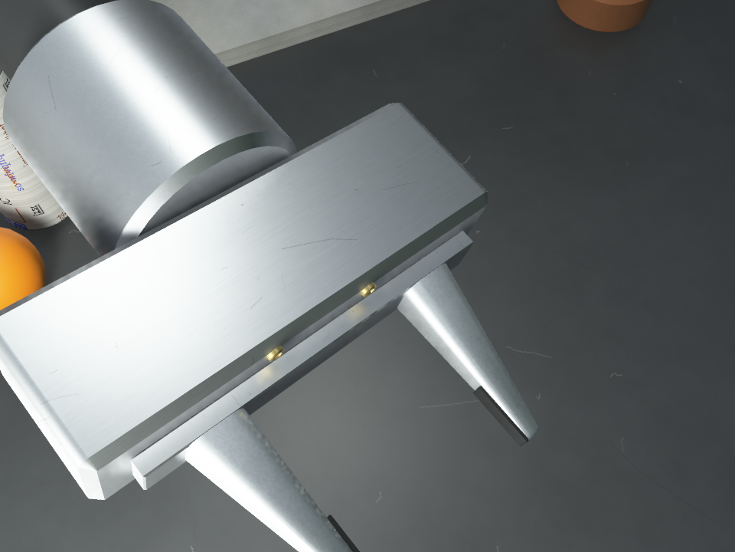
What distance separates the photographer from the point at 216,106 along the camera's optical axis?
0.208 meters

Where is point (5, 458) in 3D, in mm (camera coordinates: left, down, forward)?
(211, 106, 432)

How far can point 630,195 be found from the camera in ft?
1.730

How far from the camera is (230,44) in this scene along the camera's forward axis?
1.870 ft

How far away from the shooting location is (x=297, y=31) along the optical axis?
1.914ft

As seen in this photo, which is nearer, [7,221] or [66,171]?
[66,171]

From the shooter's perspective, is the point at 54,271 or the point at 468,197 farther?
the point at 54,271

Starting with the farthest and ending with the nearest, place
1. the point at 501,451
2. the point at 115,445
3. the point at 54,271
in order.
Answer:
the point at 54,271
the point at 501,451
the point at 115,445

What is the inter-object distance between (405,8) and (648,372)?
1.152 feet

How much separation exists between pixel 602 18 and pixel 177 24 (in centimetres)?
45.5

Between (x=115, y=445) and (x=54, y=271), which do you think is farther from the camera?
(x=54, y=271)

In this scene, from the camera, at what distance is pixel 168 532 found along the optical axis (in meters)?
0.414

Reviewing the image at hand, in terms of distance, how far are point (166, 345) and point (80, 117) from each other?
0.228 ft

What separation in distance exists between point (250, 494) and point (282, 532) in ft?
0.041

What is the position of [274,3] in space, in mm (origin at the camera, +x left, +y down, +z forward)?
(74, -217, 592)

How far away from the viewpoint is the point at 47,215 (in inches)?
19.40

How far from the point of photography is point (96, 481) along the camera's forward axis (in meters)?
0.179

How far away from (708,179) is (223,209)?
1.431 feet

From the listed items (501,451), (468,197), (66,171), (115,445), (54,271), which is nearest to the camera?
(115,445)

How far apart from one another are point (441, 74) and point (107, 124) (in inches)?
16.39

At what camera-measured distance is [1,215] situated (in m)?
0.513

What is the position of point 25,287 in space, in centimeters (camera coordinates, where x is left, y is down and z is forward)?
(20.5, 0.7, 44.4)

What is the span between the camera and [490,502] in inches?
16.69
